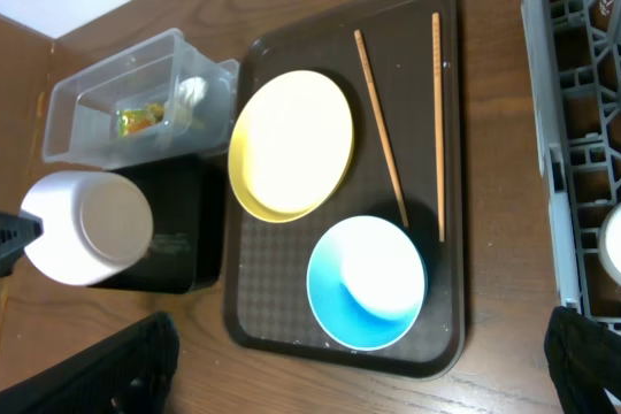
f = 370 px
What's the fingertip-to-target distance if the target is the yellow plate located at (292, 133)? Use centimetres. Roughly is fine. around 39 cm
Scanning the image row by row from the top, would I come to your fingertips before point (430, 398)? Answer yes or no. yes
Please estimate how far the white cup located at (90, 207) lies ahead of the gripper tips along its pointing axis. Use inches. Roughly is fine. around 9 in
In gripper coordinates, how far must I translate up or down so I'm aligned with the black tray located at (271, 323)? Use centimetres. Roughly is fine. down 24 cm
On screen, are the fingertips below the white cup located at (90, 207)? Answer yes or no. yes
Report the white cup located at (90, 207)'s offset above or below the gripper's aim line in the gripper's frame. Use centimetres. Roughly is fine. down 7 cm
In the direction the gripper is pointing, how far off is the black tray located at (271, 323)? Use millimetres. around 267 mm
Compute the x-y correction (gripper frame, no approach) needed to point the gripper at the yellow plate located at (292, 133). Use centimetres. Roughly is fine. left 8 cm, down 4 cm
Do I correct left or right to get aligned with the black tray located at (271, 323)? left
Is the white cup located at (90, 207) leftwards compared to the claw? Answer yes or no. yes
